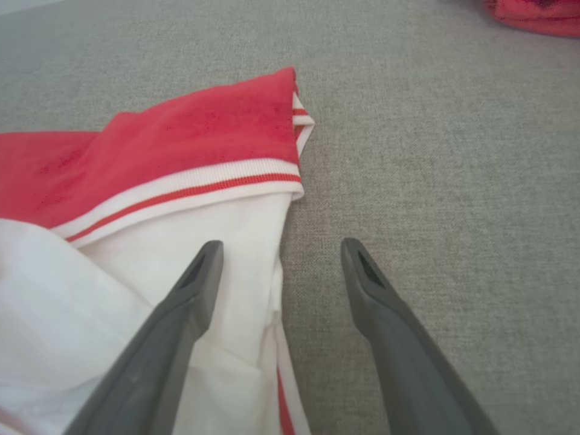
### Estimate how far from the lens pixel (573, 133) is.
a) 57.9 cm b) 13.7 cm c) 22.1 cm d) 35.8 cm
b) 13.7 cm

### Estimate how far from the lens pixel (8, 57) is.
a) 11.9 cm b) 23.3 cm c) 45.5 cm
b) 23.3 cm

### Estimate how far from the lens pixel (376, 35) is.
a) 4.6 cm b) 2.3 cm c) 9.3 cm d) 18.7 cm
d) 18.7 cm

### Estimate how far from the lens pixel (481, 115) is.
a) 9.6 cm b) 14.6 cm c) 22.3 cm d) 6.3 cm
b) 14.6 cm

### Estimate how far from the lens pixel (556, 63) is.
a) 30.9 cm b) 16.2 cm
b) 16.2 cm

### Estimate how far from the lens pixel (193, 299) is.
a) 8.1 cm b) 4.1 cm
a) 8.1 cm

### What depth does the camera see pixel (496, 86) at?
a) 21.9 cm b) 15.5 cm
b) 15.5 cm

